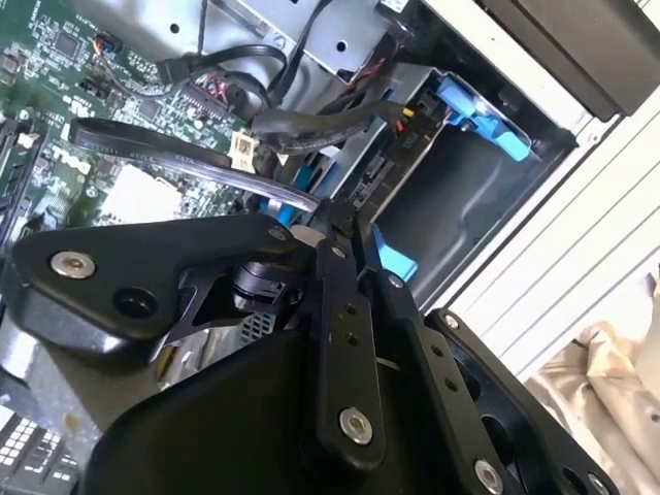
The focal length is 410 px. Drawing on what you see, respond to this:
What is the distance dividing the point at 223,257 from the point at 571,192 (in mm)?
368

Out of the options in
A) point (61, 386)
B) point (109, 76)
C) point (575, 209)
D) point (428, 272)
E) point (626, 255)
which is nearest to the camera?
point (61, 386)

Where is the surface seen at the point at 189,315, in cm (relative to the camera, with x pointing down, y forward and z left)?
(1.6, 9.2, 3.1)

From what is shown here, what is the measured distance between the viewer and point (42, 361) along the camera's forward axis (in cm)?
6.4

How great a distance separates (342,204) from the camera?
0.15m

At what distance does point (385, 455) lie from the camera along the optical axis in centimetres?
6.8

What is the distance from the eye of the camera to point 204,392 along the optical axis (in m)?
0.07

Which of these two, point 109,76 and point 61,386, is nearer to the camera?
point 61,386

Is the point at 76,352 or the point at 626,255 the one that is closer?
the point at 76,352

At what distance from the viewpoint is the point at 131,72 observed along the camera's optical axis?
10.61 inches

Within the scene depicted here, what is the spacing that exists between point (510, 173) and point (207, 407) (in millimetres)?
187

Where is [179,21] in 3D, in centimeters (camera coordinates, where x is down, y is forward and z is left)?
(-15.0, 26.9, 9.9)

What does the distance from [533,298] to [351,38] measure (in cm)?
33.1

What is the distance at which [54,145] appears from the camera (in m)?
0.28

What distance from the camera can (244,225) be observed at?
10.7 centimetres

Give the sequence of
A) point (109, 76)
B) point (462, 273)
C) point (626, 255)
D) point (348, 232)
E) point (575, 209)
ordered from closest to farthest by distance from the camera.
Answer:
1. point (348, 232)
2. point (462, 273)
3. point (109, 76)
4. point (575, 209)
5. point (626, 255)

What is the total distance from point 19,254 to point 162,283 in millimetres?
23

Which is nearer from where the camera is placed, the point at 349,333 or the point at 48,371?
the point at 48,371

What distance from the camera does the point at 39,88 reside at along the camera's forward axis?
26.8cm

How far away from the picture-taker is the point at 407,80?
177 millimetres

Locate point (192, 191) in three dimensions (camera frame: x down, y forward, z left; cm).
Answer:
(-4.2, 30.9, 10.3)

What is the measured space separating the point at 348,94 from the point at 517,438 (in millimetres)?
185

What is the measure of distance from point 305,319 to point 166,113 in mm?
243
